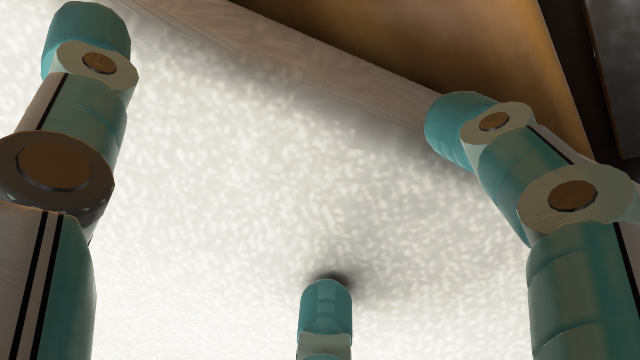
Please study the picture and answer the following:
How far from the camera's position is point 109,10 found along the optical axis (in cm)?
11.8

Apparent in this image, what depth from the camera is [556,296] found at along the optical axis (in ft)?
0.222

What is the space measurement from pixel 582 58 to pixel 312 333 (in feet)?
0.578

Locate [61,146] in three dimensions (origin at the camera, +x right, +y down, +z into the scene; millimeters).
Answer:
(-40, -5, 79)

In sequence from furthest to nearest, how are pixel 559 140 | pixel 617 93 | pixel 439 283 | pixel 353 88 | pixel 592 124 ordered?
pixel 592 124 → pixel 617 93 → pixel 439 283 → pixel 353 88 → pixel 559 140

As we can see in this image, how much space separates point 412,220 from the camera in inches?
6.34

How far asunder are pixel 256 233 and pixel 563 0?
0.164 metres

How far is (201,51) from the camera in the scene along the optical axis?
0.143 meters

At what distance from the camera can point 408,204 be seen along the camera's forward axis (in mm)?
158

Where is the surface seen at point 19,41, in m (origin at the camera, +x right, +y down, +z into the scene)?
(-0.086, -0.040, 0.145)

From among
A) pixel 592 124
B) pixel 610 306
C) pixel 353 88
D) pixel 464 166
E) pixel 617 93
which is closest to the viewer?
pixel 610 306

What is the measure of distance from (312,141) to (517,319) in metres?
0.101

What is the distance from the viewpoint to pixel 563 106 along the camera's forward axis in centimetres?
18.5

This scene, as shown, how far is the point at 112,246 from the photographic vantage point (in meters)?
0.190

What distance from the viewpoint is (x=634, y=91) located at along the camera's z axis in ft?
0.731

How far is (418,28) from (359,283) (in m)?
0.092

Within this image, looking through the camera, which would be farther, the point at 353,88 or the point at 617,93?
the point at 617,93

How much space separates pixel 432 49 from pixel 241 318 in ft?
0.426

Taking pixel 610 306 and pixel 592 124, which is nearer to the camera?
pixel 610 306

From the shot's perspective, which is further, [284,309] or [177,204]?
[284,309]

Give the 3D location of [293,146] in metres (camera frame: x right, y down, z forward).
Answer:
(-0.008, -0.010, 0.152)

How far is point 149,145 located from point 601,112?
0.211m

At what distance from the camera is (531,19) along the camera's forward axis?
16.7 centimetres
